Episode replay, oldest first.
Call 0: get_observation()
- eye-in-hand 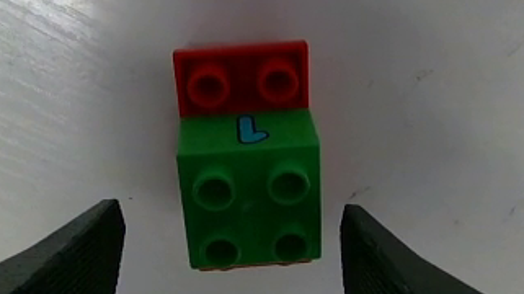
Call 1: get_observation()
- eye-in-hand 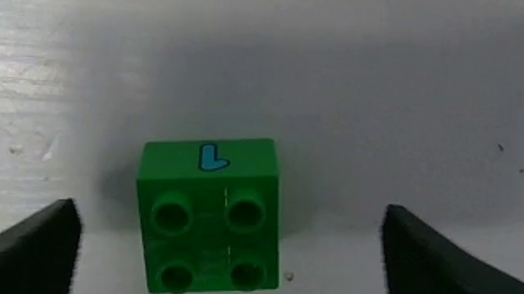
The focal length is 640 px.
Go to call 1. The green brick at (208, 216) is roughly 3.1 centimetres across.
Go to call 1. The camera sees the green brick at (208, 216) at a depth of 14.1 centimetres.
